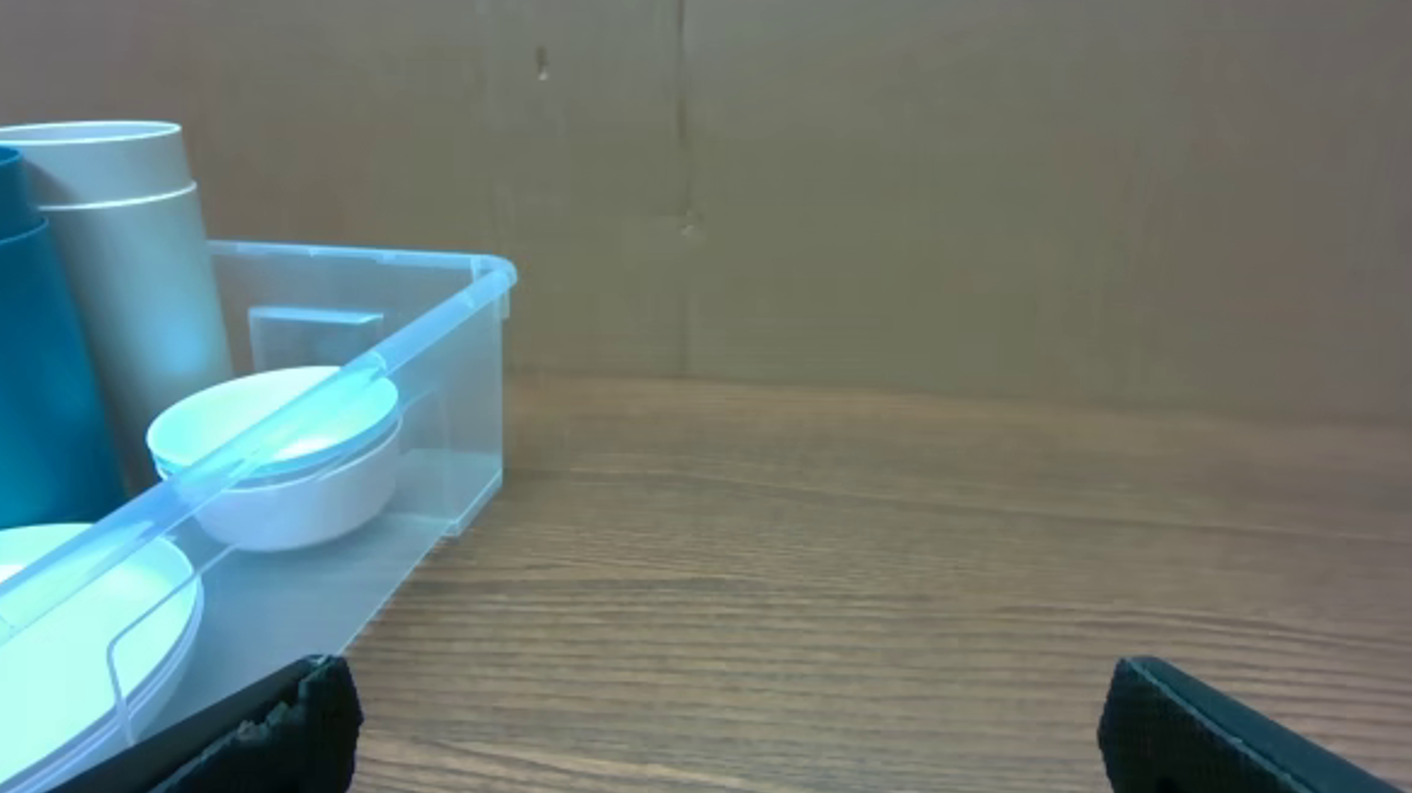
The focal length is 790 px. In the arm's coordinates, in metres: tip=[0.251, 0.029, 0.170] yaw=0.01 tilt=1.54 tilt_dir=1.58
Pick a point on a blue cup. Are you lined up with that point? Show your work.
Blue cup: at (32, 457)
Going straight down, the gripper lands: below the picture
Offset right in the picture ≈ -0.326 m
Offset up in the picture ≈ 0.252 m
Picture right, in the arm's axes = (cos(yaw), sin(yaw)) = (cos(0.01), sin(0.01)) = (1.000, 0.010)
Picture up, in the arm's axes = (-sin(yaw), cos(yaw)) = (-0.010, 1.000)
Move = offset right · picture right + offset up · picture up = -0.326 · (1.000, 0.010) + 0.252 · (-0.010, 1.000) = (-0.329, 0.249) m
New position = tip + move = (0.251, 0.029) + (-0.329, 0.249) = (-0.078, 0.278) m
Length of the move = √((-0.329)² + 0.249²) = 0.413 m
Lined up (within 0.02 m)? 0.413 ≥ 0.02, so no
